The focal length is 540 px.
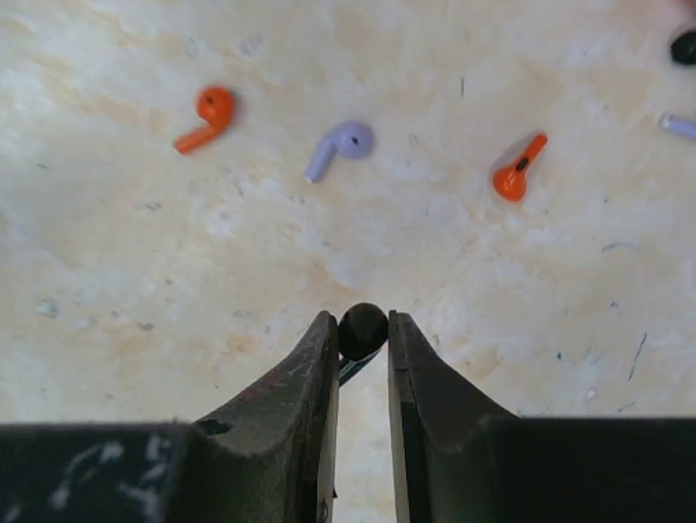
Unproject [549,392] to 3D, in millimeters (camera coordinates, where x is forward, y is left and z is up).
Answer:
(252, -96, -63)

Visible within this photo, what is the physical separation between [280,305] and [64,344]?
3.85 inches

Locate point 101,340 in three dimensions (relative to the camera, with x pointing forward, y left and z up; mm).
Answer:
(247, 110, -35)

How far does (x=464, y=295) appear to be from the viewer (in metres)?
0.244

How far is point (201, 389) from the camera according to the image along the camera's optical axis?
251mm

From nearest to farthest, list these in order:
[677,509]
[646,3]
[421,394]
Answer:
1. [677,509]
2. [421,394]
3. [646,3]

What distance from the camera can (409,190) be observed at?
0.235 m

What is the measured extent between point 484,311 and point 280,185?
0.355 ft

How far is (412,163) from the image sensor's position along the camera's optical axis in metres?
0.233

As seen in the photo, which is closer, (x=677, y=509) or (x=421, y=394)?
(x=677, y=509)

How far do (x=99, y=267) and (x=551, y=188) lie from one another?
0.668 feet

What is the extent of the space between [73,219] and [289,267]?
9.5cm

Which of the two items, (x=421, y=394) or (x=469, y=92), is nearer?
(x=421, y=394)

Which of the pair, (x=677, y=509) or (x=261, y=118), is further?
(x=261, y=118)

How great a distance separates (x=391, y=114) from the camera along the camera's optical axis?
0.753 ft

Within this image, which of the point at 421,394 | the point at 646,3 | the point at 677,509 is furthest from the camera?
the point at 646,3

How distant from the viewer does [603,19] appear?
22.2cm

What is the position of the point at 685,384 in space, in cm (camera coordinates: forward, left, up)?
(25.2, -16.6, -6.0)

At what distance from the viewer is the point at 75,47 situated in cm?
22.5

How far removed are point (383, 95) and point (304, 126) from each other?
0.037 m

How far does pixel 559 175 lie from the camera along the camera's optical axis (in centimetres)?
23.4

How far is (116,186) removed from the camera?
0.235 meters

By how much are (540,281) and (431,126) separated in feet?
0.285
